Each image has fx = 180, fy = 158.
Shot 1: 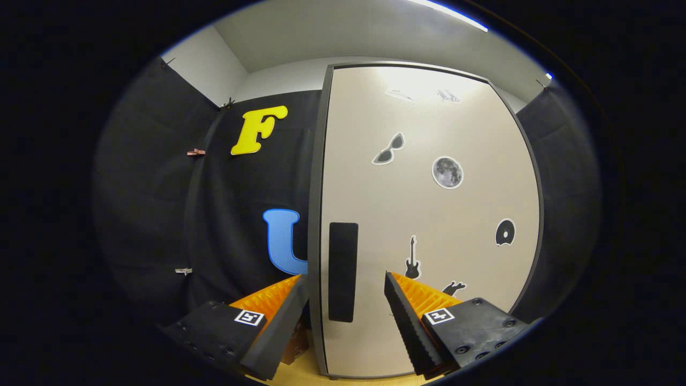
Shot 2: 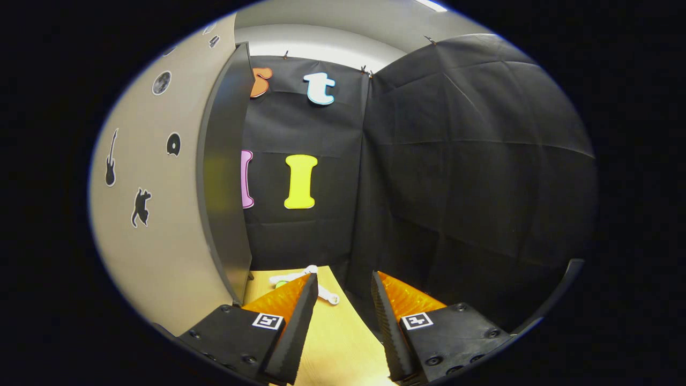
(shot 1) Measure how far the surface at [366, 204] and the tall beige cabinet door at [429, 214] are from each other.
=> 80 mm
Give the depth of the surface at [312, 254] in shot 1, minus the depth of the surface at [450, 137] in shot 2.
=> -308 mm
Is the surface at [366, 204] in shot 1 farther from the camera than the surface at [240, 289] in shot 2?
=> No
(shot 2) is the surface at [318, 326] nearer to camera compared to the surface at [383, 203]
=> Yes
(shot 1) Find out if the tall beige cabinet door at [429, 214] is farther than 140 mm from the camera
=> Yes
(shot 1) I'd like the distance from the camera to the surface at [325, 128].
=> 241 mm
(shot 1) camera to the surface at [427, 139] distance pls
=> 208 mm
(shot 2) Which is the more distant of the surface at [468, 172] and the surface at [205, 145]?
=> The surface at [468, 172]
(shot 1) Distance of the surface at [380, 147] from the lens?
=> 219 mm
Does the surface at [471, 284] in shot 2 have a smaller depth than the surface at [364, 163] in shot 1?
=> No
